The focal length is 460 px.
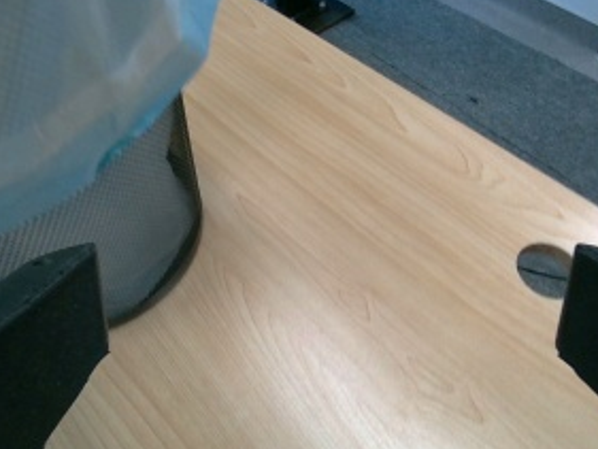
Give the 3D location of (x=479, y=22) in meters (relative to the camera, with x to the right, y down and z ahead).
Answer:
(0.611, -0.683, 1.580)

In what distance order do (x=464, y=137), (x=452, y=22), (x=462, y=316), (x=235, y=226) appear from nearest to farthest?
(x=462, y=316) < (x=235, y=226) < (x=464, y=137) < (x=452, y=22)

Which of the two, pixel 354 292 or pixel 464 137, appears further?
pixel 464 137

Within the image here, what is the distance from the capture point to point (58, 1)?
15.0 cm

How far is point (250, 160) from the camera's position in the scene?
0.433m

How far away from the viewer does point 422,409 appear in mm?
311

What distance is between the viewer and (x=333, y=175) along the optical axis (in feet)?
1.387

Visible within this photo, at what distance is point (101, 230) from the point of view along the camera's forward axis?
0.920 feet

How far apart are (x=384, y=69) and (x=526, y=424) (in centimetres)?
130.4

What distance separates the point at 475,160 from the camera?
16.99 inches

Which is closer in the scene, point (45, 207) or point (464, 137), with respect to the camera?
point (45, 207)

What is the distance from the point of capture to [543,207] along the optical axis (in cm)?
40.3

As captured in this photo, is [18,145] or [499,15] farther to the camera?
[499,15]

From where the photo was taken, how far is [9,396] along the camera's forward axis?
2.34 inches

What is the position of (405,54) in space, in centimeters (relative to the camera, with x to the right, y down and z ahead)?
(33.9, -54.3, 148.8)

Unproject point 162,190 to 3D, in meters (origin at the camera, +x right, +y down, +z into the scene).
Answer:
(-0.092, -0.023, 0.312)

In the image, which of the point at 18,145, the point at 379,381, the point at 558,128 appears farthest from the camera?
the point at 558,128

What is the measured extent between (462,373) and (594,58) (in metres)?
1.543

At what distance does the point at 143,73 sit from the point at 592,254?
0.574ft

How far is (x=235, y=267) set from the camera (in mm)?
370

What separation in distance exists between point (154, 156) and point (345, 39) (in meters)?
1.386

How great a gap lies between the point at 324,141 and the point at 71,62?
30.0 centimetres

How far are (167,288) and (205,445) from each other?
4.76 inches
